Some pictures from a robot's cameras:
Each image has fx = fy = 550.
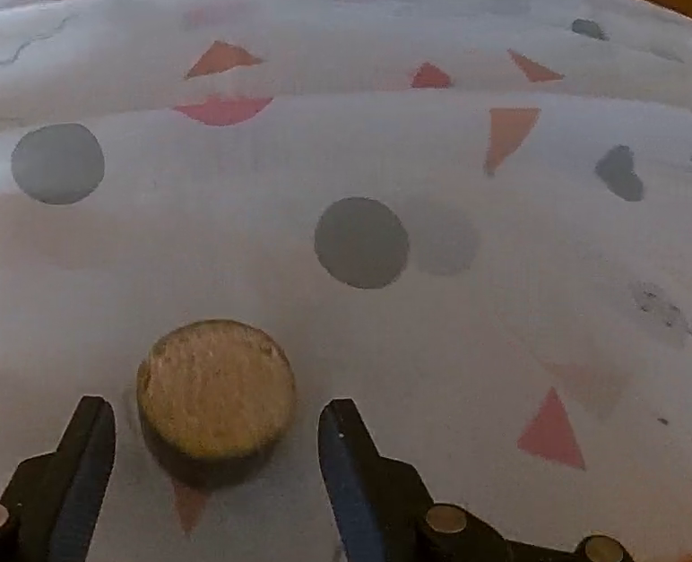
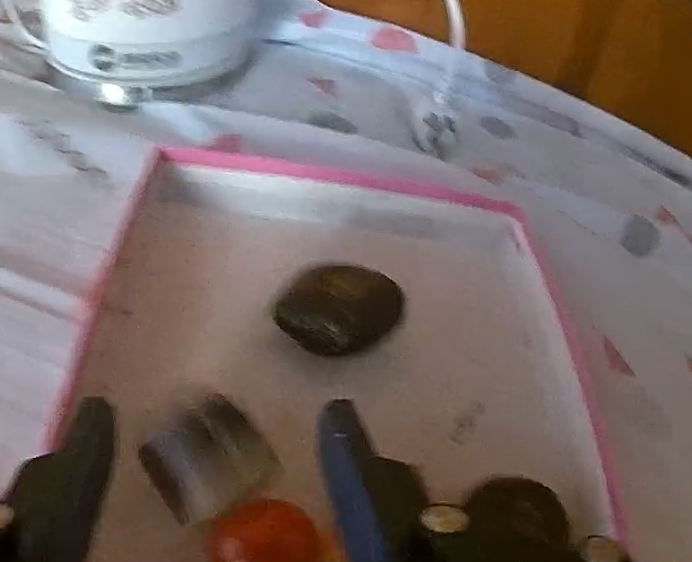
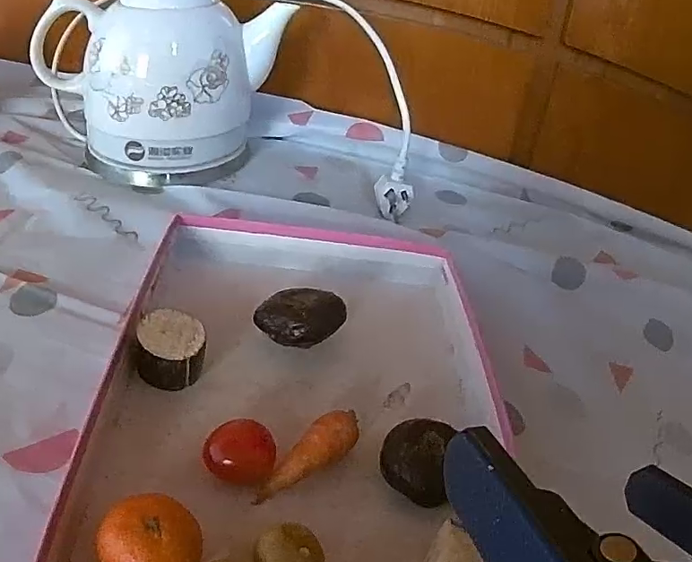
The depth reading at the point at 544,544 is 7.6cm.
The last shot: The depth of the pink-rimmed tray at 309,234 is 35.1cm.
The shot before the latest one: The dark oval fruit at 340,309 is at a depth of 19.4cm.
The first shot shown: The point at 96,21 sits 20.3cm from the camera.
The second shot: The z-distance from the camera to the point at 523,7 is 40.1cm.
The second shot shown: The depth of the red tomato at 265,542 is 13.5cm.
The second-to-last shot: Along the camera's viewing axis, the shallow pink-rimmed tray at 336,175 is 25.3cm out.
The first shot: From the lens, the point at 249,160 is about 16.8cm away.
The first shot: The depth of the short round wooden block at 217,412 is 11.0cm.
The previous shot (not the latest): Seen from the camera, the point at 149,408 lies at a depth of 17.5cm.
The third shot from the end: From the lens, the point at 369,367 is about 15.2cm away.
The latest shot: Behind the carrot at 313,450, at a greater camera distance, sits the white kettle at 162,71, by 14.3cm.
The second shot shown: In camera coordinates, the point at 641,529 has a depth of 19.4cm.
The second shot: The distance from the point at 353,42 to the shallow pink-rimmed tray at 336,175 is 20.0cm.
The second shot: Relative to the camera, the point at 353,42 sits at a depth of 40.0cm.
